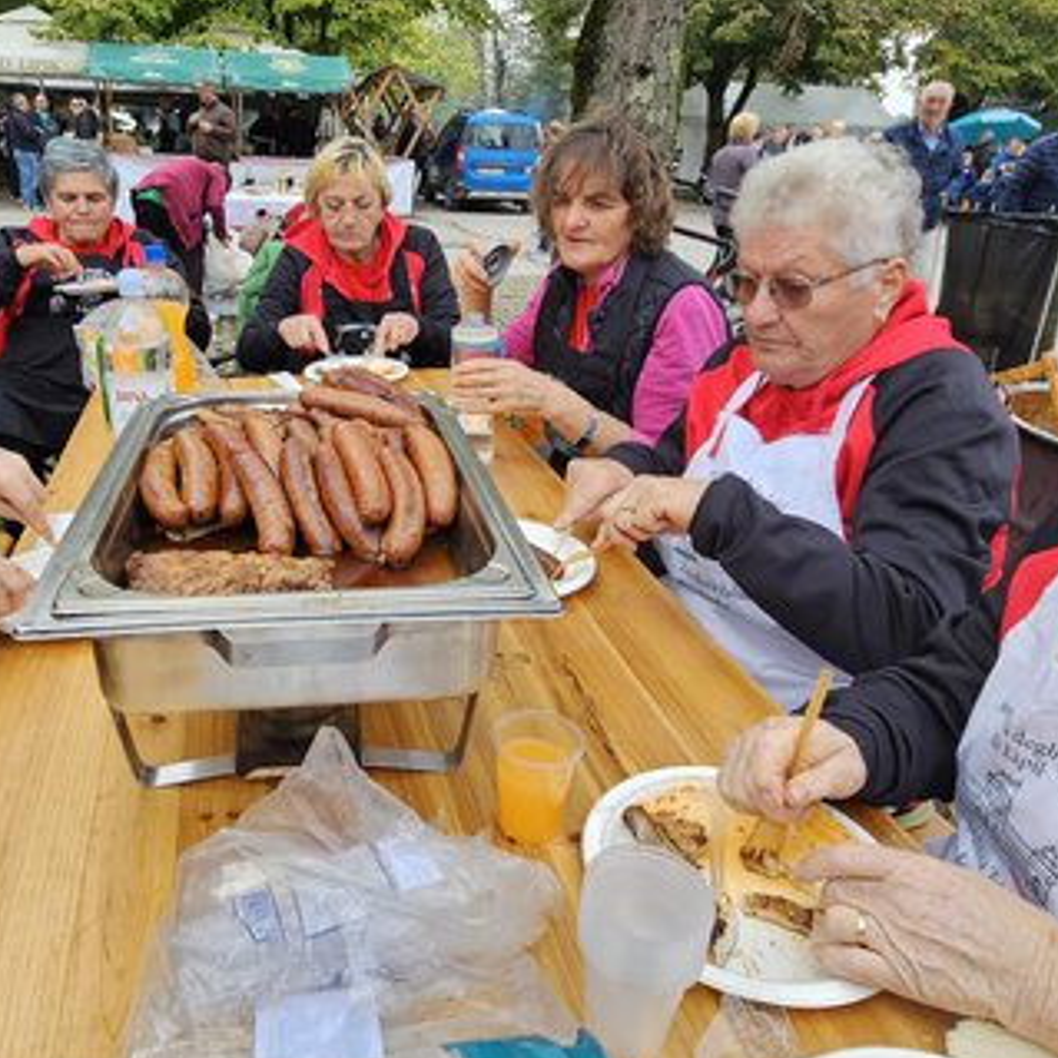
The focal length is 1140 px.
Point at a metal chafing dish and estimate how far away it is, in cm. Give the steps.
Pixel: (286, 631)
Opposite edges: (34, 605), (552, 611)
Span in the image = √((552 - 34)² + (611 - 605)²) = 518 px
Physical span ≈ 34.4 cm
Depth = focal length · physical span / span in the image = 1140 · 34.4 / 518 = 75.7 cm
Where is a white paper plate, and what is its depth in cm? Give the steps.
Pixel: (757, 940)
Opposite edges: (615, 787), (830, 1006)
Span in the image = √((830 - 615)² + (1006 - 787)²) = 307 px
Physical span ≈ 19.0 cm
Depth = focal length · physical span / span in the image = 1140 · 19.0 / 307 = 70.6 cm
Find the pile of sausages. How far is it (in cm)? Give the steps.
Pixel: (310, 472)
Opposite edges: (140, 475), (456, 472)
Span in the image = √((456 - 140)² + (475 - 472)²) = 316 px
Physical span ≈ 28.2 cm
Depth = focal length · physical span / span in the image = 1140 · 28.2 / 316 = 101.7 cm
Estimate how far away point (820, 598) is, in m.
1.036
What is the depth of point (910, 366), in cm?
115.7
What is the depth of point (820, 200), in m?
1.176
